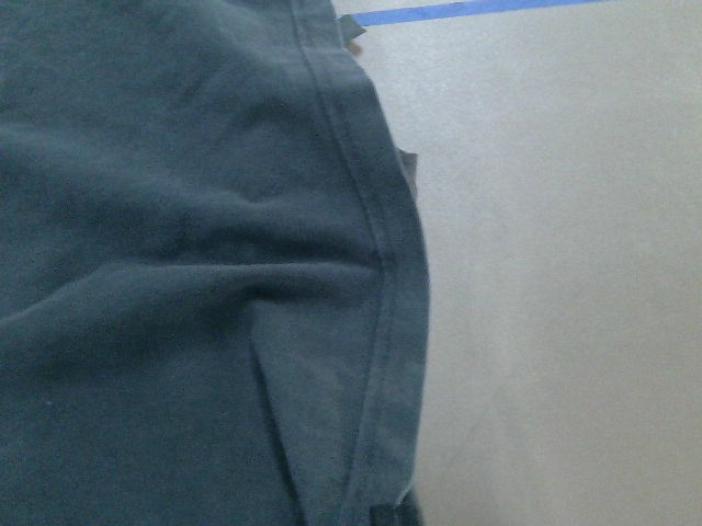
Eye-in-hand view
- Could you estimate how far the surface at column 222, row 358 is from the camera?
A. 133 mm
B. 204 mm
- B. 204 mm
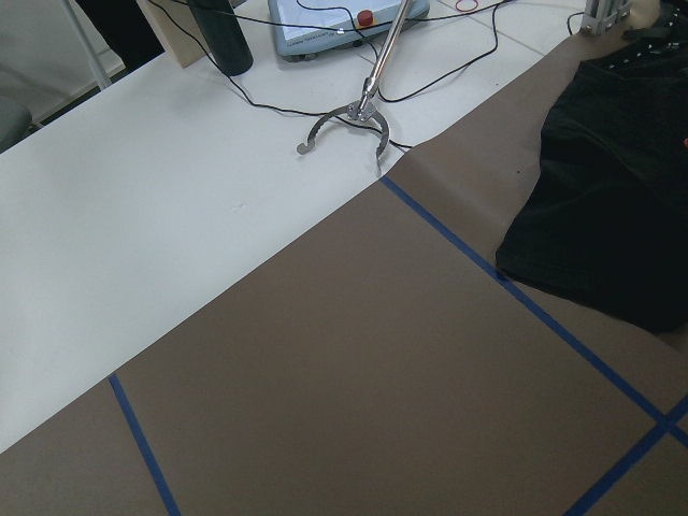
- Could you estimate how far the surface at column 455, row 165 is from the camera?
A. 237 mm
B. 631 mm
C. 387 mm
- B. 631 mm
